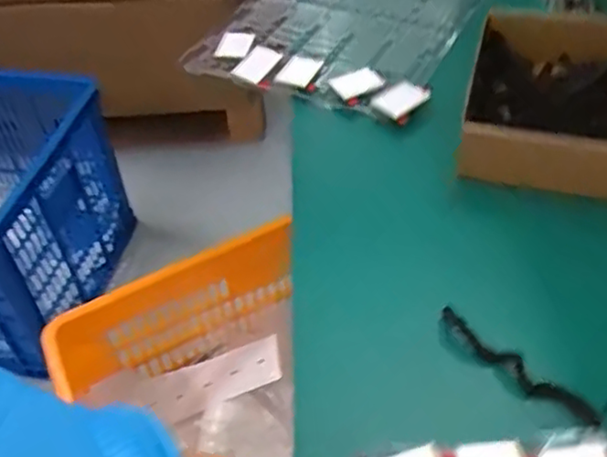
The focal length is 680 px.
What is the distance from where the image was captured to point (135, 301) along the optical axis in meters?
0.93

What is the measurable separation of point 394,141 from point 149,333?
54.9 centimetres

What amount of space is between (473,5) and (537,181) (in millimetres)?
275

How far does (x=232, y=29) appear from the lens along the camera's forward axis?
71.7 cm

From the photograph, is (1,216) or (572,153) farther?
(1,216)

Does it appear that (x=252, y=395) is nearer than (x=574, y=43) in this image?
No

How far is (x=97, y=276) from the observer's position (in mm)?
1361

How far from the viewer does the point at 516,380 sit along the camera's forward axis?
438 millimetres

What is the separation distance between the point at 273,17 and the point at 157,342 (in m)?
0.53

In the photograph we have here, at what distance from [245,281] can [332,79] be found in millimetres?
444

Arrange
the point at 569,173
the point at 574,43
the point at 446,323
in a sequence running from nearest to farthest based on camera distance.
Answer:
the point at 446,323 < the point at 569,173 < the point at 574,43

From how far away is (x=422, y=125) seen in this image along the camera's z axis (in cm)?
61.1

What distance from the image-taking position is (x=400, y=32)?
2.303ft

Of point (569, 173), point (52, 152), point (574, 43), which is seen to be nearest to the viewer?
point (569, 173)

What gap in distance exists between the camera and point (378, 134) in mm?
603

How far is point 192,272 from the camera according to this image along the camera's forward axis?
3.097 ft

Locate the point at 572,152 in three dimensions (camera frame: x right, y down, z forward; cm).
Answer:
(21.1, -6.0, 52.8)

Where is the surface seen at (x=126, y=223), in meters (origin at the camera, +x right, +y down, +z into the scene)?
(-0.391, -0.010, 1.500)

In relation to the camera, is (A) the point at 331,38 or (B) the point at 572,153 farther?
(A) the point at 331,38

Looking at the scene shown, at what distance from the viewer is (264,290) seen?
1053 millimetres

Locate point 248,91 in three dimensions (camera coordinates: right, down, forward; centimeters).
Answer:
(-13.0, -32.2, 158.4)

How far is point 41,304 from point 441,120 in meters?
0.85

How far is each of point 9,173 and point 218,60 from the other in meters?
0.80
